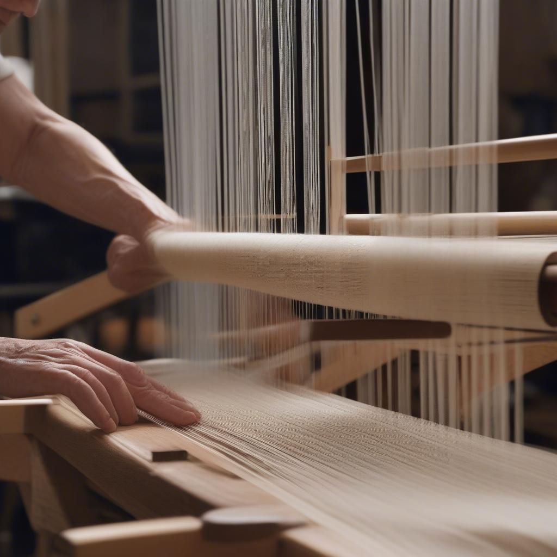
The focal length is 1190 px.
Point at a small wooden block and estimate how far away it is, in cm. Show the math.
Pixel: (249, 523)
Endpoints: (204, 527), (304, 517)
Size in pixels = √((304 - 204)² + (527 - 517)²) = 100 px
True size ≈ 8.0 cm
Distance from the camera = focal length × true size / size in pixels = 1190 × 8.0 / 100 = 95.2 cm
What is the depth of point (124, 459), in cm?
111.0
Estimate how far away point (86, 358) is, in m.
1.28
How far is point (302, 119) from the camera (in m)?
1.35
